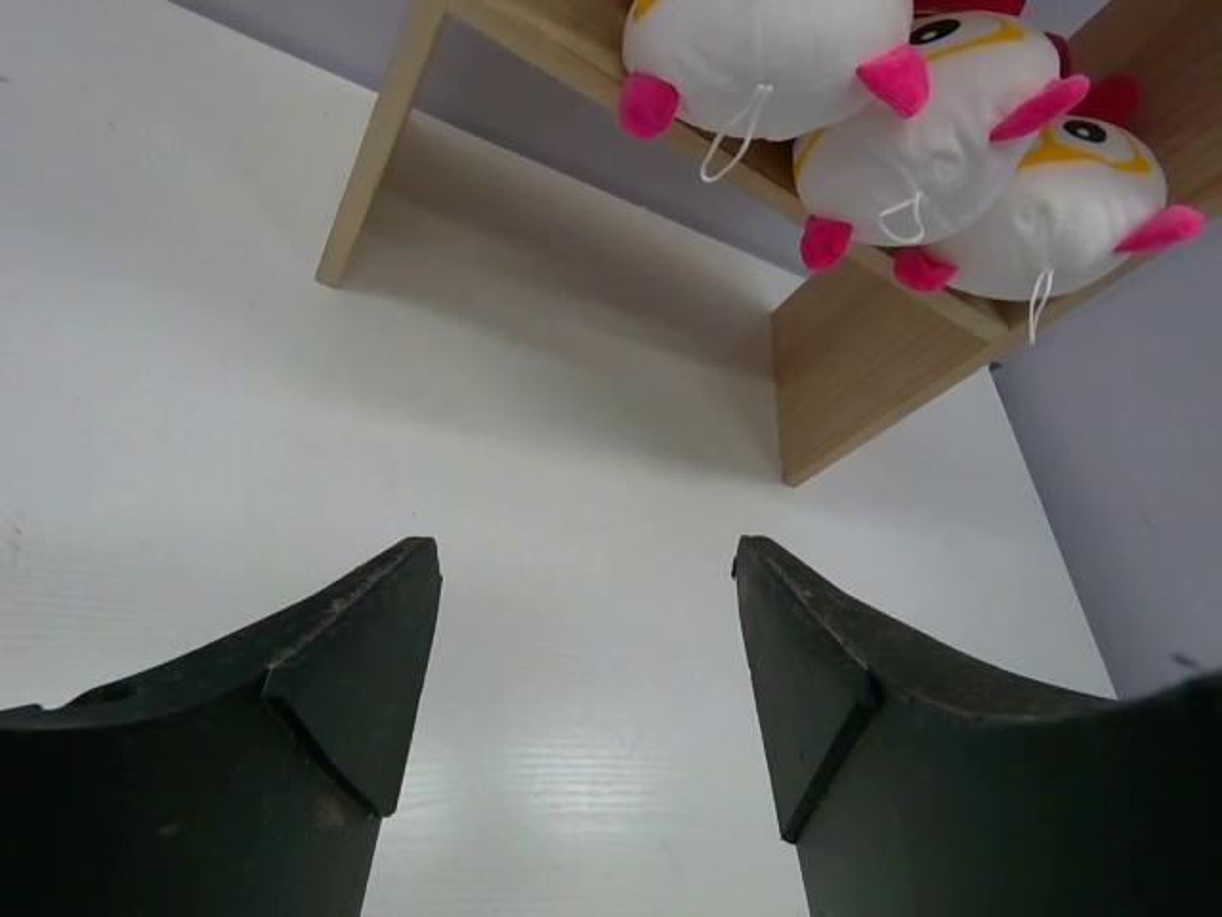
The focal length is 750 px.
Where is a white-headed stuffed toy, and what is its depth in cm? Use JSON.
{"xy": [736, 67], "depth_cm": 29.8}
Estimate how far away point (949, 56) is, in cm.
32.4
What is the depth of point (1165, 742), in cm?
3.9
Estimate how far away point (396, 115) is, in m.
0.369
